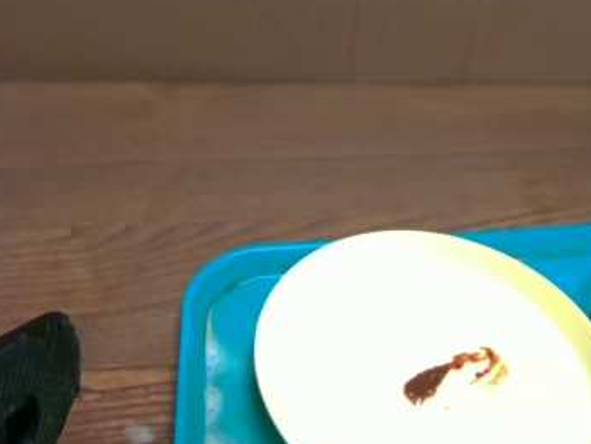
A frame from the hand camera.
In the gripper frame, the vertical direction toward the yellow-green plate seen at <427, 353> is down.
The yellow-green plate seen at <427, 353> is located 22.1 cm from the end effector's fingertips.
